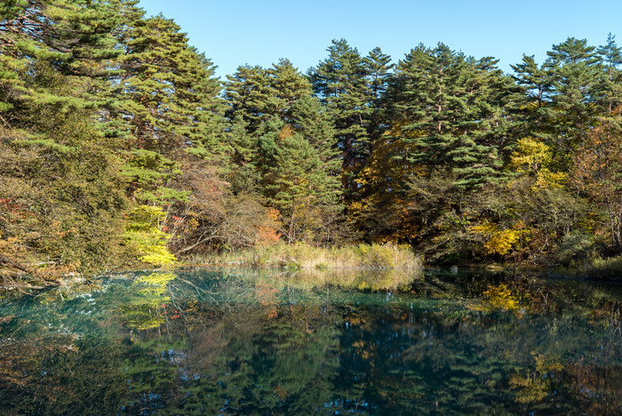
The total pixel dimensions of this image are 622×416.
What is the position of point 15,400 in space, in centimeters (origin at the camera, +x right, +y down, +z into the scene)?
(-359, 234, 515)

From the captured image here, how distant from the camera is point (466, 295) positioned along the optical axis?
15.5 metres

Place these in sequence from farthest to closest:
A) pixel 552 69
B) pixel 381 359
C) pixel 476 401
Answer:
pixel 552 69
pixel 381 359
pixel 476 401

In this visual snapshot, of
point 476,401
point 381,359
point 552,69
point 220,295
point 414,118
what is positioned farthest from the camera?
point 414,118

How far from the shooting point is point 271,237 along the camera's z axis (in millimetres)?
31031

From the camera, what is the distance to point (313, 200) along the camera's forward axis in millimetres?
33188

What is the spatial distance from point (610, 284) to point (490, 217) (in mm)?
10319

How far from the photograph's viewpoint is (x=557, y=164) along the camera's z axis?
28047mm

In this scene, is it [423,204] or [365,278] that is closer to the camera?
[365,278]

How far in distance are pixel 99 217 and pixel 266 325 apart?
7.41 meters

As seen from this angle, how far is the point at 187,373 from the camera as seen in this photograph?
20.8 ft

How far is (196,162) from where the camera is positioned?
90.5 ft

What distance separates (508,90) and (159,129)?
23.7m

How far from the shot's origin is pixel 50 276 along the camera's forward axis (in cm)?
1131

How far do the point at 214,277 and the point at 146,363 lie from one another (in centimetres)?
1395

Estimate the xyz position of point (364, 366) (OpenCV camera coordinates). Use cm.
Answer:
(88, 260, 694)

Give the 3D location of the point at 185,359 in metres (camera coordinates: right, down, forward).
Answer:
(-2.11, 2.54, 7.11)

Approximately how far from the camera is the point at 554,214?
23.8 metres

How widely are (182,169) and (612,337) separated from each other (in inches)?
917

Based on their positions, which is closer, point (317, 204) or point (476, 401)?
point (476, 401)

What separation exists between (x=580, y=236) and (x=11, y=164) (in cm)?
2391

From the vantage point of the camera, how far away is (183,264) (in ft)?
88.9

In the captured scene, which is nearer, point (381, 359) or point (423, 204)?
point (381, 359)
